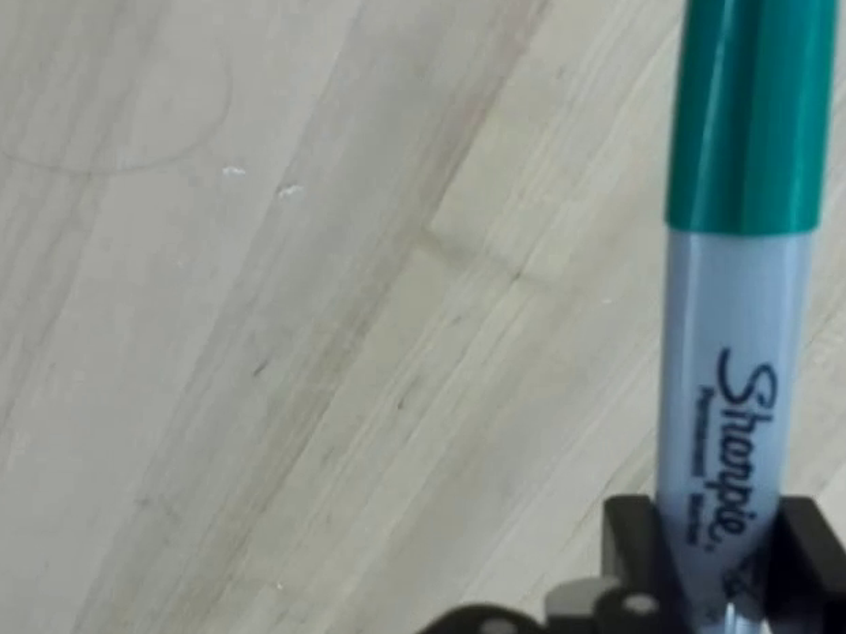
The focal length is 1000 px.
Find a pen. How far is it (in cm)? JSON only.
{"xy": [762, 12], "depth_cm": 12.6}
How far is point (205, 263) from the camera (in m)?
0.298
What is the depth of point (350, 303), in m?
0.308
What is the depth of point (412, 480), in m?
0.349
